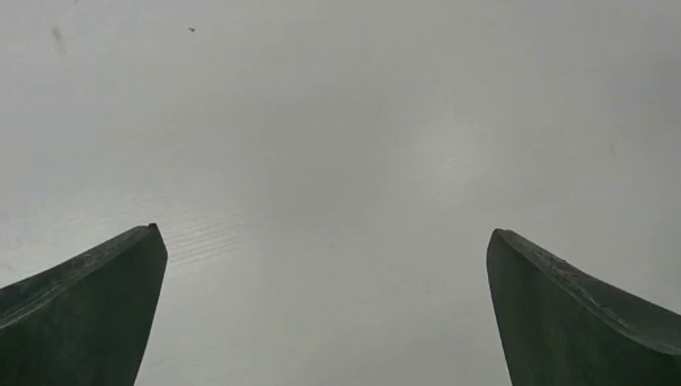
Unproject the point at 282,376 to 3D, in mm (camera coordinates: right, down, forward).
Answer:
(-48, 152, 479)

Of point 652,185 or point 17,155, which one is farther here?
point 652,185

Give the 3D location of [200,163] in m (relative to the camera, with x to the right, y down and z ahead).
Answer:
(-0.121, -0.026, 0.492)

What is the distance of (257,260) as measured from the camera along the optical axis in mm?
491

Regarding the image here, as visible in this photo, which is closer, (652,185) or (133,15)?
(133,15)

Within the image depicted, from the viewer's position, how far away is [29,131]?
457 millimetres

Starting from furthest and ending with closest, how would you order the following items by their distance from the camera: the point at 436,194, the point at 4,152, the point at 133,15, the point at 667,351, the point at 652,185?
the point at 652,185 → the point at 436,194 → the point at 133,15 → the point at 4,152 → the point at 667,351

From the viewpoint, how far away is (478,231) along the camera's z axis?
21.95 inches

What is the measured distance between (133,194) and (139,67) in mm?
112

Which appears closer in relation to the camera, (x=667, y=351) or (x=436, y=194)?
(x=667, y=351)

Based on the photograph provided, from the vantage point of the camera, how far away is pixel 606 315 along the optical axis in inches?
3.45

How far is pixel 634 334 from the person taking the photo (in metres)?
0.08

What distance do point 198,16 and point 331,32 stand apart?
0.13 m

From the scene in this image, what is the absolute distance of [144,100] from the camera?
0.49 meters

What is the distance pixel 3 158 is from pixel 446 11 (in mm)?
439

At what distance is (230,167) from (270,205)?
0.159 ft

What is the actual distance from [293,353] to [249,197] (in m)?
0.14

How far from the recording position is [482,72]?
1.949 ft

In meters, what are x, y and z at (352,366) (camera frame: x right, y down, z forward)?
(0.010, 0.150, 0.497)

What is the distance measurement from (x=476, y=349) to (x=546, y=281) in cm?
45.5

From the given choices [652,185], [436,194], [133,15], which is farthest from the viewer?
[652,185]

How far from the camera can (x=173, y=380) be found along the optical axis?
454mm

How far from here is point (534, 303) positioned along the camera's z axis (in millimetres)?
113
